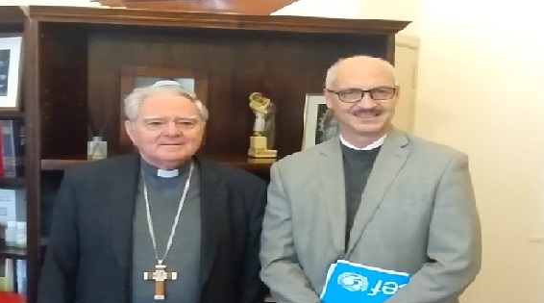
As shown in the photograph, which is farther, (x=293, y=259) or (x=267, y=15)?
(x=267, y=15)

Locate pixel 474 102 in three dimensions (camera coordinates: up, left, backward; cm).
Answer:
(20, -83, -302)

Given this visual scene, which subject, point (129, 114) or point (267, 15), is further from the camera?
point (267, 15)

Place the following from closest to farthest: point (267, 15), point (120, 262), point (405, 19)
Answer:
point (120, 262) → point (267, 15) → point (405, 19)

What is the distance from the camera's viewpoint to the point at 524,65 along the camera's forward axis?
2.95 meters

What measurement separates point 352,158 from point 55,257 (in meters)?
0.89

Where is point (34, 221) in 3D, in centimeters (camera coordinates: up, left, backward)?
(-23, 79, -232)

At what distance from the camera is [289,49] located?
108 inches

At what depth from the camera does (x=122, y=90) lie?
2592mm

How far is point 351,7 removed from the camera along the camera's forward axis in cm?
285

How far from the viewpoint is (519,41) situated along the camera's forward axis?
295cm

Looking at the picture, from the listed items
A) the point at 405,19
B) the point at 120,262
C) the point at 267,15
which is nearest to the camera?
the point at 120,262

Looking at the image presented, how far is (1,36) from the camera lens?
2469 millimetres

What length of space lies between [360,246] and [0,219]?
4.77 ft

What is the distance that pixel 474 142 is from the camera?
3.04 meters

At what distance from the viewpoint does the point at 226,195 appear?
6.71 ft

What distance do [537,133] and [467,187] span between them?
120cm

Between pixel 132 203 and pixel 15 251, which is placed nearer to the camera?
pixel 132 203

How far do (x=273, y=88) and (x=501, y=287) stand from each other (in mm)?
1281

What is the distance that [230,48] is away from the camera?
106 inches

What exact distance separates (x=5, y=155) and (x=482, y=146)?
1895 millimetres

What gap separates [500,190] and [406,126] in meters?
0.46

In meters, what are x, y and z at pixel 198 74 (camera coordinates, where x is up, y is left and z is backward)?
(0.29, 0.27, -2.64)
